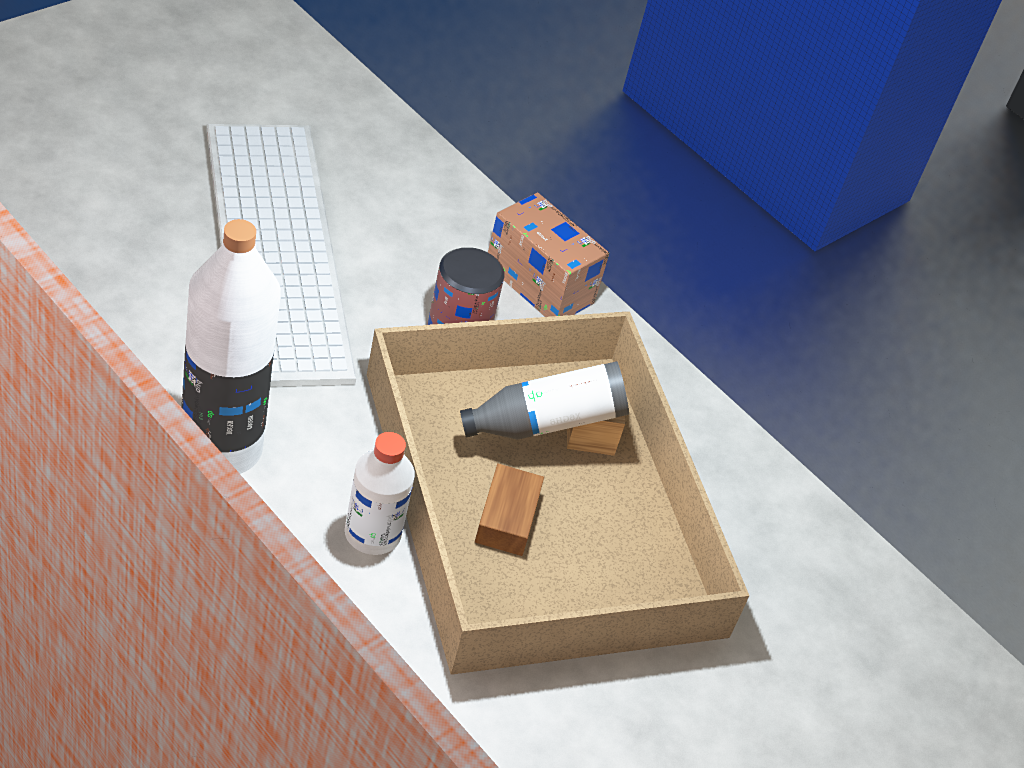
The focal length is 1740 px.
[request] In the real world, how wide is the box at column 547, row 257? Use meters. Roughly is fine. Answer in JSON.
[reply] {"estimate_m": 0.1}
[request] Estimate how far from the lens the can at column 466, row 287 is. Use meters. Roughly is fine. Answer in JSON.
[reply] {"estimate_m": 1.9}
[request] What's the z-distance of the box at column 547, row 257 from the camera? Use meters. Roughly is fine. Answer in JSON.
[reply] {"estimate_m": 2.0}
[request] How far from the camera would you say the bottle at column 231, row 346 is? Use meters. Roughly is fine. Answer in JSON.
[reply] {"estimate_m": 1.7}
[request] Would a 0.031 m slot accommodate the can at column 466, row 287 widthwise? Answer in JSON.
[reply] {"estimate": false}
